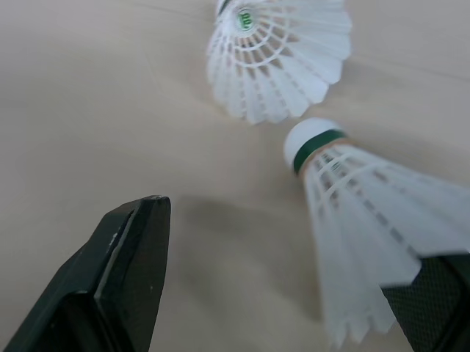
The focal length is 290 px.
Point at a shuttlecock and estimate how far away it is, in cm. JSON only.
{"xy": [277, 51], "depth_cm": 12.5}
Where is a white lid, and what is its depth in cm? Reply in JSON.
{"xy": [311, 127], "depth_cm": 10.6}
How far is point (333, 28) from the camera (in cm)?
12.2
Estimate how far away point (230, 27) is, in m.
0.129
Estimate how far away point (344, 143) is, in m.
0.099
